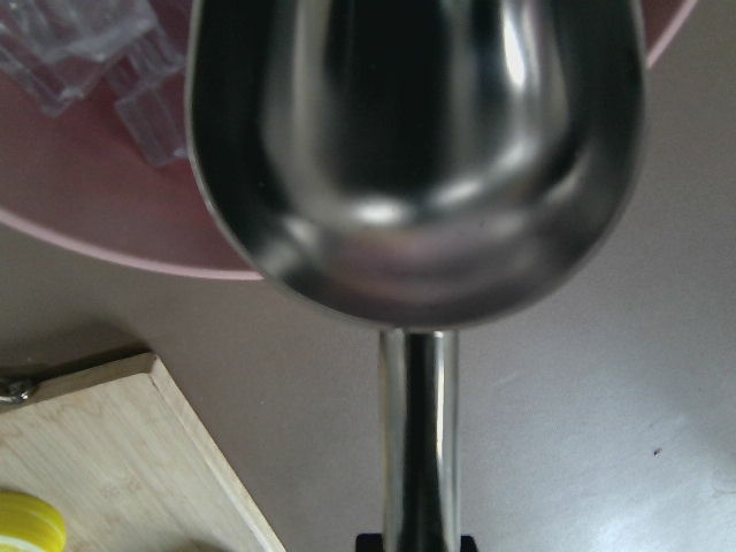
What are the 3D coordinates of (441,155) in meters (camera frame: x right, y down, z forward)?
(0.013, -0.021, 0.096)

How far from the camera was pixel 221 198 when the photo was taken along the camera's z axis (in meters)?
0.109

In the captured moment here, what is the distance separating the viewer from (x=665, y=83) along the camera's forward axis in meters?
0.228

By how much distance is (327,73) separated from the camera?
9.5 cm

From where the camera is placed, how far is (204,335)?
10.41 inches

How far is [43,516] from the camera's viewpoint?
0.283 metres

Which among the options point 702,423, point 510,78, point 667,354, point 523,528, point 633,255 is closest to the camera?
point 510,78

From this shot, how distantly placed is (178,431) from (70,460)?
0.190 ft

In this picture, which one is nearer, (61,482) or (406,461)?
(406,461)

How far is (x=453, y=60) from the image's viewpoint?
0.091m

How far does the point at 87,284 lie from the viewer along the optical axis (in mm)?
240

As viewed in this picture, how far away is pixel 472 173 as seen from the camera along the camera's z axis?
0.097 metres

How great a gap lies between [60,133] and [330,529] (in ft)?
1.022

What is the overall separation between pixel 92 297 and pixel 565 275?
0.703 feet

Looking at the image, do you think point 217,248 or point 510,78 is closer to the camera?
point 510,78

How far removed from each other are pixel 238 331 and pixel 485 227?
191 millimetres

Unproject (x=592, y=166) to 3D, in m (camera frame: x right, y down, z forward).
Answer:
(0.043, -0.021, 0.103)

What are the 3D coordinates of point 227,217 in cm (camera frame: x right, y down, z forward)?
(-2.9, -1.2, 11.0)

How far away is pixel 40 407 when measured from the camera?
252 millimetres

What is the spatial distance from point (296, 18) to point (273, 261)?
0.149ft

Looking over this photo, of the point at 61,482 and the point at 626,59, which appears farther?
the point at 61,482

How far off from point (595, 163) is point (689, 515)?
0.446m

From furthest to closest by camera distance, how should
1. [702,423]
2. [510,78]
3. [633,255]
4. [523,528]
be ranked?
[523,528], [702,423], [633,255], [510,78]
